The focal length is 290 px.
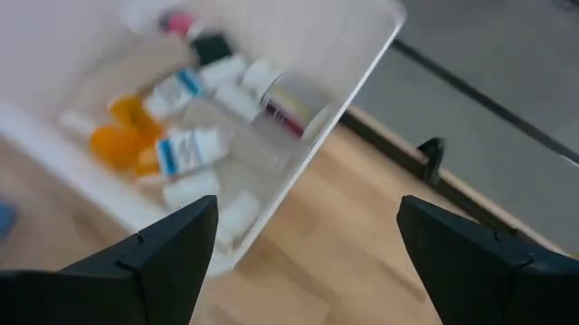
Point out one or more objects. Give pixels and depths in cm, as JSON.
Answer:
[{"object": "orange vial", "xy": [122, 143], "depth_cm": 38.4}]

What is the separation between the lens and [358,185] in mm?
449

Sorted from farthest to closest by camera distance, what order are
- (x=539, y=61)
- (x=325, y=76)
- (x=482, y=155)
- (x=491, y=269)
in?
(x=539, y=61) → (x=482, y=155) → (x=325, y=76) → (x=491, y=269)

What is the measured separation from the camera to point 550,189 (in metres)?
1.52

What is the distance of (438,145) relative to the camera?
0.45 m

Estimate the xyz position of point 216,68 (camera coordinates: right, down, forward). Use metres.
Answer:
(-0.109, -0.144, 0.448)

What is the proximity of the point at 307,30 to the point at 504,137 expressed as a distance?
5.528 ft

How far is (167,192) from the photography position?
392mm

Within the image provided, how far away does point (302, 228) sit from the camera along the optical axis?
41.7 cm

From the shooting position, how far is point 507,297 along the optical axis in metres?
0.06

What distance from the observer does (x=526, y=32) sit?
189.8 cm

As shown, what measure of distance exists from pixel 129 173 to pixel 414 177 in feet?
1.38

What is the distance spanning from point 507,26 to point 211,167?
2314 mm

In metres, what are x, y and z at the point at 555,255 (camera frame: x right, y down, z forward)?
(0.058, 0.020, 0.063)

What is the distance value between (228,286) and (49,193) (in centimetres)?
27.3

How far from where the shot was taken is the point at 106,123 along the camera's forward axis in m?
0.42

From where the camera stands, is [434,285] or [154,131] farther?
[154,131]

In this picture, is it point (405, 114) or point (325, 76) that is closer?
point (325, 76)
